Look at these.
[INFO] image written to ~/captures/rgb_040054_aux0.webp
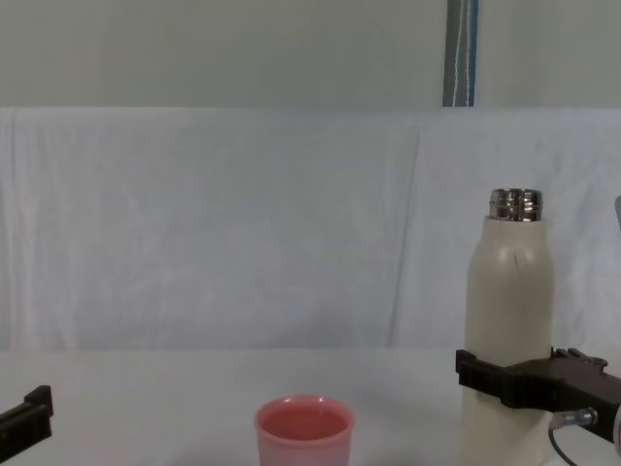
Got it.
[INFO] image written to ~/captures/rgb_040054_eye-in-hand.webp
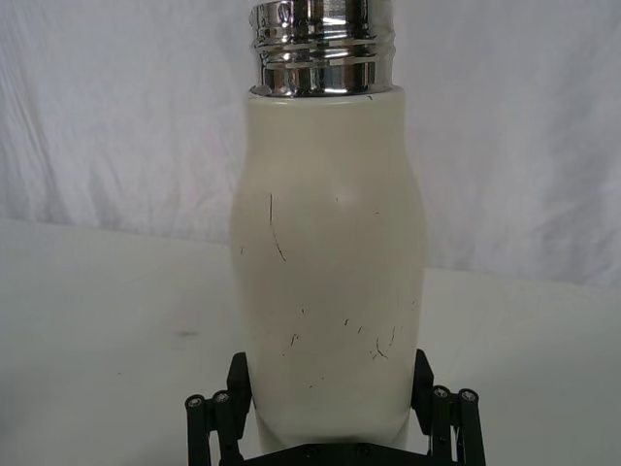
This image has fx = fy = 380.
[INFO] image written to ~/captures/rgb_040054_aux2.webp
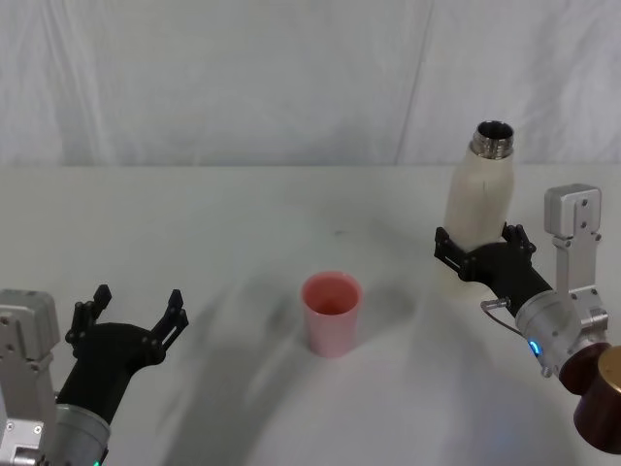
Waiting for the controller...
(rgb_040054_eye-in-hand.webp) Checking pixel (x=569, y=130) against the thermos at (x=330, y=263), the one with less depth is the thermos at (x=330, y=263).
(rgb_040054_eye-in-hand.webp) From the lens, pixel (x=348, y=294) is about 0.113 metres away.
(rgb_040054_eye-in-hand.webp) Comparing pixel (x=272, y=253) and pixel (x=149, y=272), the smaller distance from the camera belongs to pixel (x=272, y=253).
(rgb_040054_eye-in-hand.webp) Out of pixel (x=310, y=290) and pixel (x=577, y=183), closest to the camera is pixel (x=310, y=290).
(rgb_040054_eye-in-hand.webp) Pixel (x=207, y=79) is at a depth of 0.456 metres.
